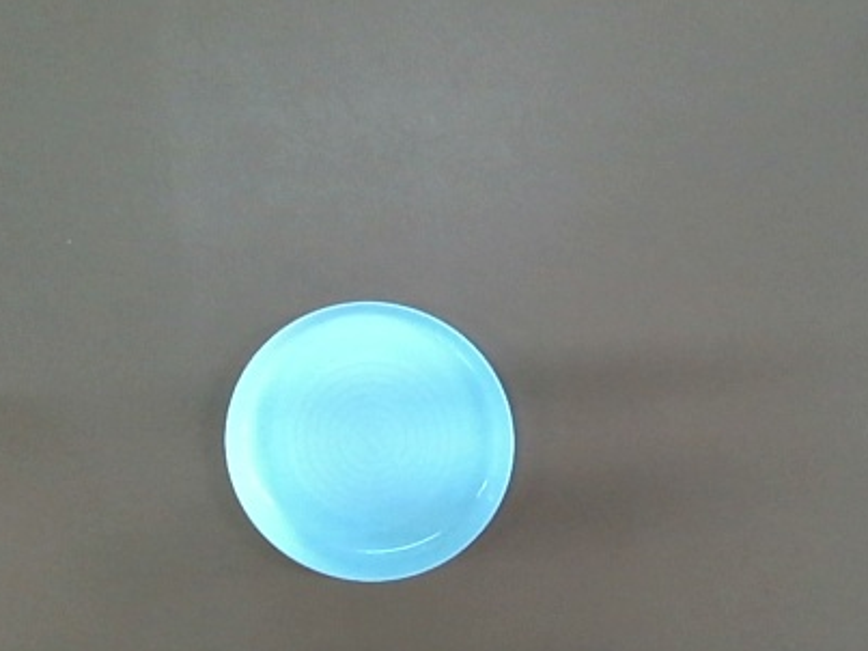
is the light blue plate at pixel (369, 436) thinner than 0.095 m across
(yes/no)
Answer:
No.
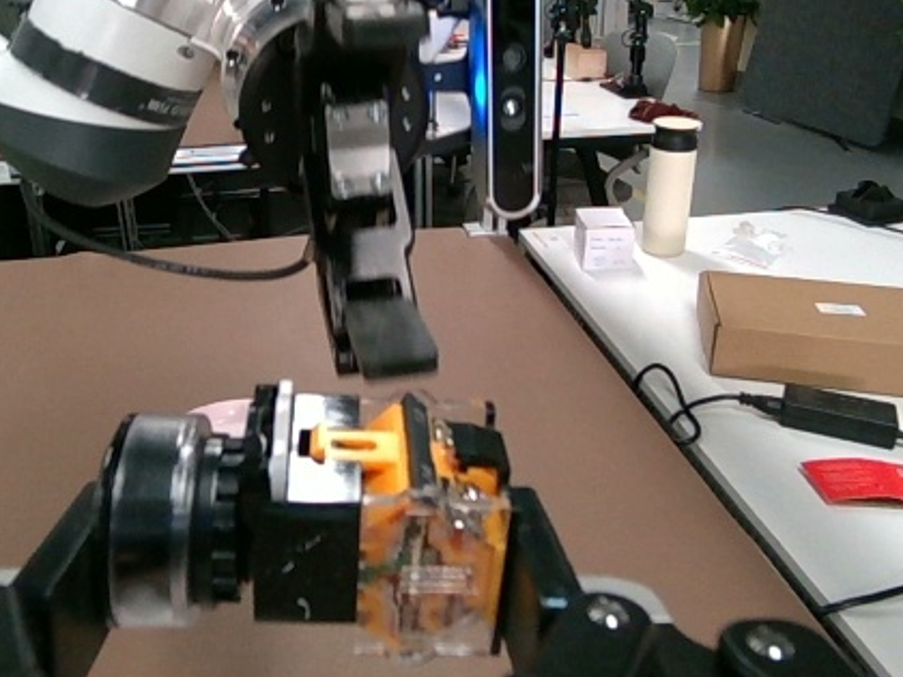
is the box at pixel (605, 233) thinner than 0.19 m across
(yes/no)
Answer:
Yes.
